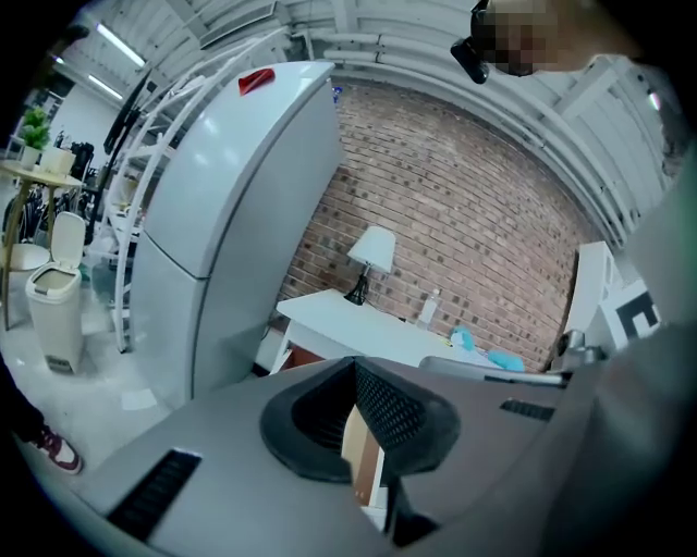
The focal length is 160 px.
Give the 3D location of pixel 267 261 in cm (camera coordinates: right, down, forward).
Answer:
(-35.5, -5.4, 65.5)

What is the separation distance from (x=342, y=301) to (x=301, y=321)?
0.370 metres

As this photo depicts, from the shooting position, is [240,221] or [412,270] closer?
[240,221]

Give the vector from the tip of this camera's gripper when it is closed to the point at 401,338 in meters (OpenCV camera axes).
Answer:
(0.156, 0.159, 0.399)

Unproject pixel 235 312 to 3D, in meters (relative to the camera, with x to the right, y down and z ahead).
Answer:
(-0.457, 0.153, 0.568)

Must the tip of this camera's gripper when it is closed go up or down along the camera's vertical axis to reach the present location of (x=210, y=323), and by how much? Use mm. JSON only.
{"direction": "down", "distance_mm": 113}

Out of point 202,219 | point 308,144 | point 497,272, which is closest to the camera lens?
point 202,219

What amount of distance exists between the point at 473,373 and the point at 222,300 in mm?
647

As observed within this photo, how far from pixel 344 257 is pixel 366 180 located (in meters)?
0.493

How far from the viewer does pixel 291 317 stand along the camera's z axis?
31.5 cm

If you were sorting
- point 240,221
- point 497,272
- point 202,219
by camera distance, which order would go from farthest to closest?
point 497,272 → point 240,221 → point 202,219

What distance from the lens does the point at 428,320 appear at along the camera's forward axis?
797 mm

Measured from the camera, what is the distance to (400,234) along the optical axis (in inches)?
35.02

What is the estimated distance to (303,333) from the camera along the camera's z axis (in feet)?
1.220

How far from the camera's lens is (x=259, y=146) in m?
0.348

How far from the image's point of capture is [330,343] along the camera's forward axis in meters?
0.365

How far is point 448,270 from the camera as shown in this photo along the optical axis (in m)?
0.859

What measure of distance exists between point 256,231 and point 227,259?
0.462 feet

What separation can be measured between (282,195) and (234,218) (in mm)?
221

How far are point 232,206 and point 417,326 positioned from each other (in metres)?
0.926

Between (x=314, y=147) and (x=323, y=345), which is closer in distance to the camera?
(x=323, y=345)

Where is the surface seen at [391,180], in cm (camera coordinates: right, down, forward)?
(24.3, -57.1, 90.4)

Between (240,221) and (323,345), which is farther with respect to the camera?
(240,221)

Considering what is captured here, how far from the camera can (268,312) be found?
2.791ft

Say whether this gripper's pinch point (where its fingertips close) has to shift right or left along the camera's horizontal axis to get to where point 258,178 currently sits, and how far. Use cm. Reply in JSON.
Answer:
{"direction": "left", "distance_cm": 28.3}

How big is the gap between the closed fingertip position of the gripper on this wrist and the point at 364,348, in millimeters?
219

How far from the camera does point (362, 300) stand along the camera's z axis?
768 millimetres
